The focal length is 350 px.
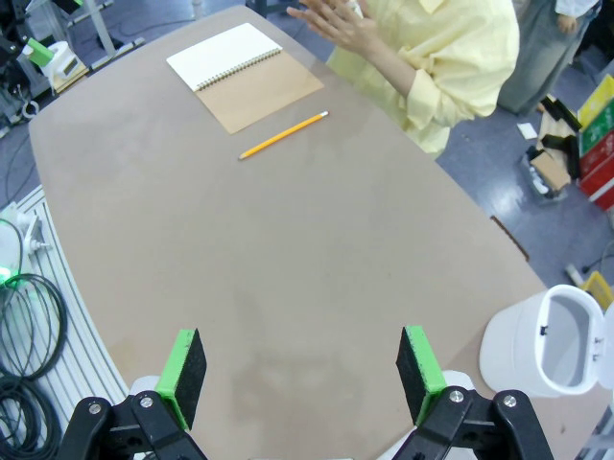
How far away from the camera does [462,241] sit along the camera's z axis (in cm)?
50.9

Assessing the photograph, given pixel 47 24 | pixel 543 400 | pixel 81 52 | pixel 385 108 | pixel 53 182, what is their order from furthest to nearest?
pixel 81 52 > pixel 47 24 > pixel 385 108 > pixel 53 182 > pixel 543 400

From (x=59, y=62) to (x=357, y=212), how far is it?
6.062ft

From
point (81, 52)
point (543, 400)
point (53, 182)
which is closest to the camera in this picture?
point (543, 400)

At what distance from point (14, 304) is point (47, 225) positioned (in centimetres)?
19.6

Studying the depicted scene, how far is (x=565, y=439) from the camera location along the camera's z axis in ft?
1.25

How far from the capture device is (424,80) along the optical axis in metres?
0.53

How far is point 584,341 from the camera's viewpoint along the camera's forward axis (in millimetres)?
347

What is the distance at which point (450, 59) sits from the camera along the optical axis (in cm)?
49.4

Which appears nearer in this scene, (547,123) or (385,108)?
(385,108)

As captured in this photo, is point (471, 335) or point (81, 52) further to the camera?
point (81, 52)

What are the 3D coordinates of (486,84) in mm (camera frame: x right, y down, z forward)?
(313, -267, 509)

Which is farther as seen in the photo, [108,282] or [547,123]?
[547,123]

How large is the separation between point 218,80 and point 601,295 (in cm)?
187.6

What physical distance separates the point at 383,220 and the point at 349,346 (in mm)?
193

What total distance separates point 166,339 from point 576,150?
2.41 meters

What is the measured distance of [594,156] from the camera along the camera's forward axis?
1567 millimetres

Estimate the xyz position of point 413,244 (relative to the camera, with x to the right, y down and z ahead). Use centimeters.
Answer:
(15.9, 0.9, 50.2)

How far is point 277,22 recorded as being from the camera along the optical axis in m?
1.97

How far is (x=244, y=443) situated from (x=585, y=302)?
1.559 feet

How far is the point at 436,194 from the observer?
1.768ft

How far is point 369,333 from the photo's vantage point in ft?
1.47

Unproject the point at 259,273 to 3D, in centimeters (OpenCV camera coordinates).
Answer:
(-6.5, 4.8, 47.4)
